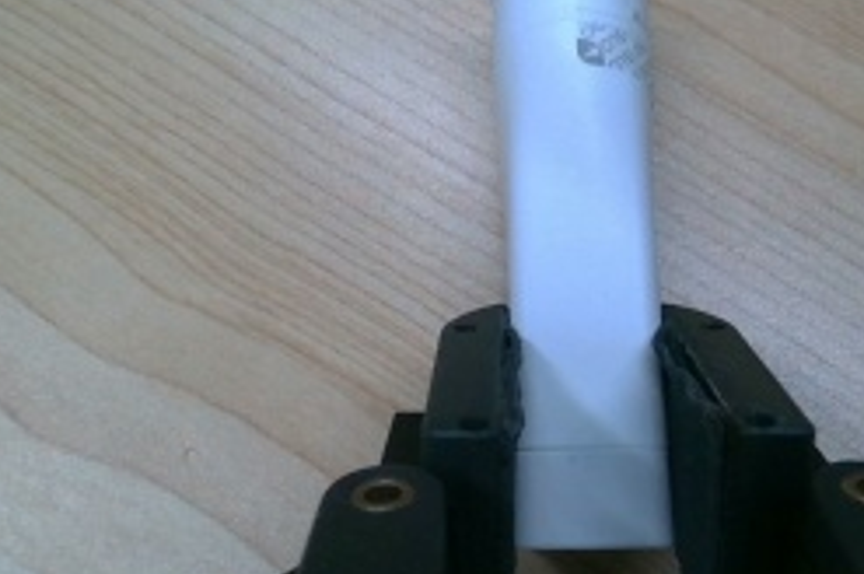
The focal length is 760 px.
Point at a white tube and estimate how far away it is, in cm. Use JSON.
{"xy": [578, 173], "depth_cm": 8.6}
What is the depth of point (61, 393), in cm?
11.4
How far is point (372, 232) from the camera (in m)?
0.12
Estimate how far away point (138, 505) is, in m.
0.11
